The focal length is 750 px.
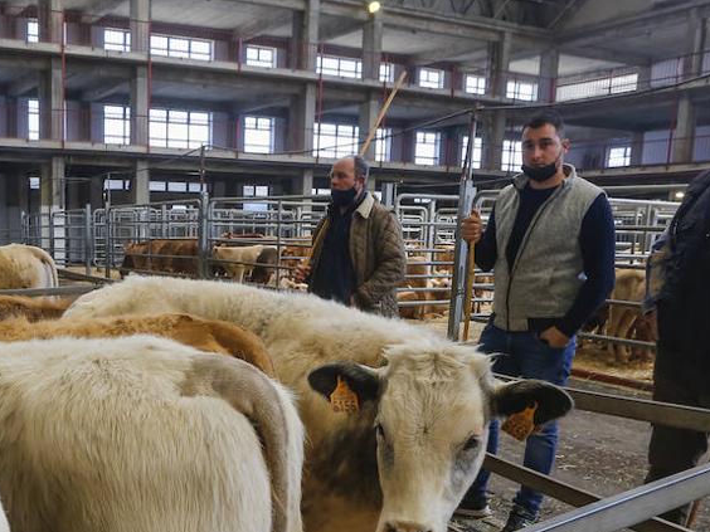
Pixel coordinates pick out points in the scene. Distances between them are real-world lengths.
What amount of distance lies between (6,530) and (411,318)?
12229 millimetres

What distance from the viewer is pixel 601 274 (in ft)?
15.8

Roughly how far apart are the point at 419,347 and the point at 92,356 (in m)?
1.52

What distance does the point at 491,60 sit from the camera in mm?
36559

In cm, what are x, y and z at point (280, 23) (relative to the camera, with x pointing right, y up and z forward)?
(-343, 980, 3269)

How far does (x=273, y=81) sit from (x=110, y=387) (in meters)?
27.4

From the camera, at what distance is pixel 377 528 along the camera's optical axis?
3048 mm

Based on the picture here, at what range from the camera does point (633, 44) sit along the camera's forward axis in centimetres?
3781

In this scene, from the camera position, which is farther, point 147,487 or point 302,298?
point 302,298

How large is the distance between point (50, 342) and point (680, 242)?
10.9 feet

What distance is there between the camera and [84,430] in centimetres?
193

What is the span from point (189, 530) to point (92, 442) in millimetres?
361

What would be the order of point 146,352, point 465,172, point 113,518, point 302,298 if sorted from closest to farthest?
point 113,518 < point 146,352 < point 302,298 < point 465,172

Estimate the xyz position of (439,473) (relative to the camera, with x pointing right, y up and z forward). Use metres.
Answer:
(0.31, -0.80, 2.93)

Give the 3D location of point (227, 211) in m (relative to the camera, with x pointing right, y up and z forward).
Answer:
(-2.96, 1.19, 17.02)

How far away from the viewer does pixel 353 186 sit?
20.0 feet

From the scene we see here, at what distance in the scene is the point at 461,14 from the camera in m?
36.0

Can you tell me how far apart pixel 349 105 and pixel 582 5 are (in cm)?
1166

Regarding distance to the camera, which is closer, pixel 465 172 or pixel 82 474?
pixel 82 474

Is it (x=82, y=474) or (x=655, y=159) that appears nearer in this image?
(x=82, y=474)

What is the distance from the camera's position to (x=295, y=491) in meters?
2.28

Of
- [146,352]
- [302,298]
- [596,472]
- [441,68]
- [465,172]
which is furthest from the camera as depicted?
[441,68]

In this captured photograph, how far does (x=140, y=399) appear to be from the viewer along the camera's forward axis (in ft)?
6.56
